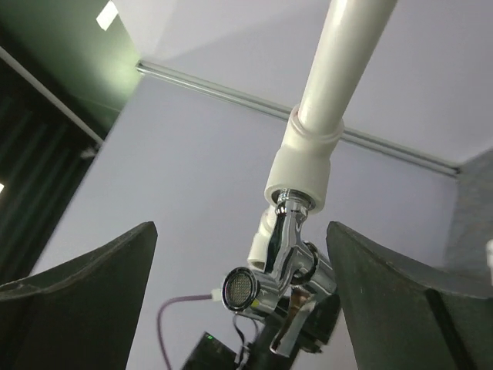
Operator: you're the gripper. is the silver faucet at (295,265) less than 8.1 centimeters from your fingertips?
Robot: yes
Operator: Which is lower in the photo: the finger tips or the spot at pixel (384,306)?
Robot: the spot at pixel (384,306)
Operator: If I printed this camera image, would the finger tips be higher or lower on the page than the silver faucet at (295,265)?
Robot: higher
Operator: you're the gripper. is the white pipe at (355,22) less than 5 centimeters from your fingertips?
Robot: no
